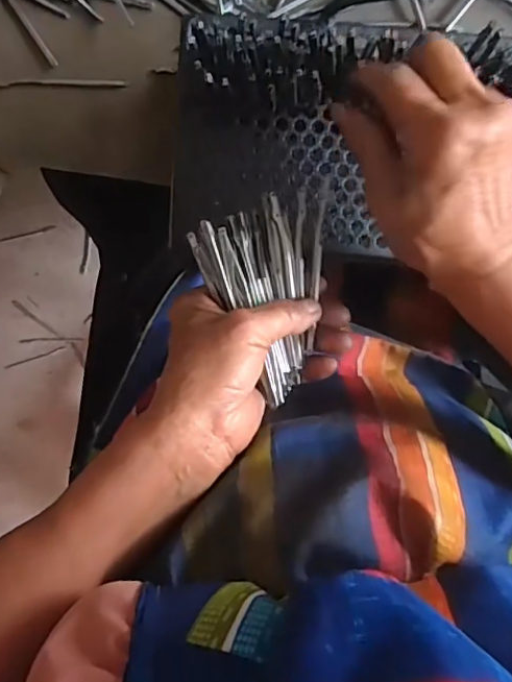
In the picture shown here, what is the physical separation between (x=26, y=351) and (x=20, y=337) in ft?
0.088

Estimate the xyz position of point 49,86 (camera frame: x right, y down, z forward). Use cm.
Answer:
(-16.0, -19.7, 43.7)

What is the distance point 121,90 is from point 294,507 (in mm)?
337

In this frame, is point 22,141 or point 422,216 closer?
point 422,216

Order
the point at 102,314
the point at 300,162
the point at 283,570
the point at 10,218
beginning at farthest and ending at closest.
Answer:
the point at 10,218 > the point at 102,314 > the point at 300,162 > the point at 283,570

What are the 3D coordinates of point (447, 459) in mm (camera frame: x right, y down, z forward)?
(106, 66, 332)

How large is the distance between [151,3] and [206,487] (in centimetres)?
36.0

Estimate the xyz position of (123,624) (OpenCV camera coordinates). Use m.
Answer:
(-0.055, 0.117, 0.238)

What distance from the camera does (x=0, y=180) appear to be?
0.916 meters

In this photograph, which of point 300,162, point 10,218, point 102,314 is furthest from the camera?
point 10,218

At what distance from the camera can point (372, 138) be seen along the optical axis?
0.994 ft

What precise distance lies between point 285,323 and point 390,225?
7.6 cm

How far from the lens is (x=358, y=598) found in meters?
0.195

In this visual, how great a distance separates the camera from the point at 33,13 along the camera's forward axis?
42.4cm

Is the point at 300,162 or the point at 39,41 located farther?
the point at 39,41

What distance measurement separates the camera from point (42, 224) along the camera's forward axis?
36.85 inches

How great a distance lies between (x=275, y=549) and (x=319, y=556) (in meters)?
0.021

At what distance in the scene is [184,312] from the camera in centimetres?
33.4

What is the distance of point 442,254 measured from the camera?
306mm

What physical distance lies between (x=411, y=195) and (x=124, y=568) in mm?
242

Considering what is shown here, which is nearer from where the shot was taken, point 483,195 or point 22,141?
point 483,195

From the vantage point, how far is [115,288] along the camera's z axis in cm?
50.5

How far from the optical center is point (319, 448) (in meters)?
0.330
